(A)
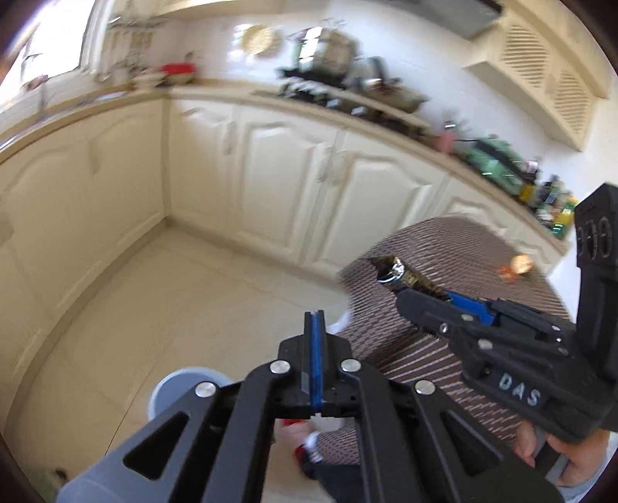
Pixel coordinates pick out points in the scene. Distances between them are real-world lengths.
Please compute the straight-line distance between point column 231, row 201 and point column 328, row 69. My estimate is 73.3 centimetres.
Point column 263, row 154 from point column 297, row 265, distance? Straight line: 53.4 centimetres.
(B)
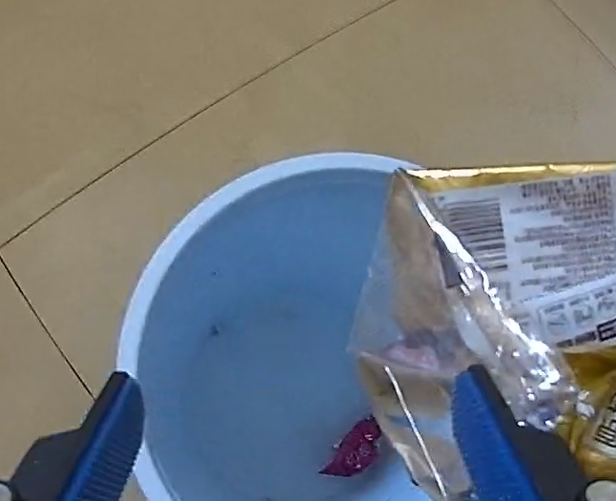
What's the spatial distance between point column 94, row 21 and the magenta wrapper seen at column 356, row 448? I'd say 54.2 centimetres.
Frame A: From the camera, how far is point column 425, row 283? It's about 13.8 centimetres away.
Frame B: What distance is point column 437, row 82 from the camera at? Estimated at 67.6 centimetres.
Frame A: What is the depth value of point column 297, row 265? 112.9 centimetres from the camera.
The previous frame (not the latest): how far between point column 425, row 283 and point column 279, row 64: Around 145.5 centimetres, point to point.
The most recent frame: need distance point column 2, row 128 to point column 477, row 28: About 59.8 centimetres apart.
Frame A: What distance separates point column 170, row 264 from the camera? 101.6 centimetres.
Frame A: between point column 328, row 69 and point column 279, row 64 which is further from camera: Farther: point column 279, row 64
